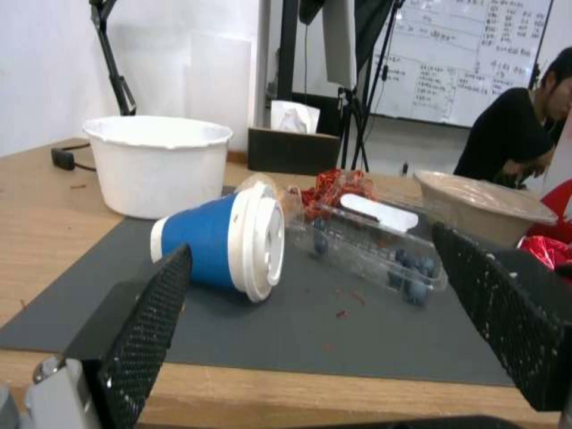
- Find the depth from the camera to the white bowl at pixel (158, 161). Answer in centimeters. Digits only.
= 39
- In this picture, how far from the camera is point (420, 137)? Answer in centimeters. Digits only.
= 281
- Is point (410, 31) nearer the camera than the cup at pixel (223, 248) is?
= no
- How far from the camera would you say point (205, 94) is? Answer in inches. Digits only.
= 29
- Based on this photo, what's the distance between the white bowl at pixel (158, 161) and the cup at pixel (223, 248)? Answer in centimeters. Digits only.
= 19
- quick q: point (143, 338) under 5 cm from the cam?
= no
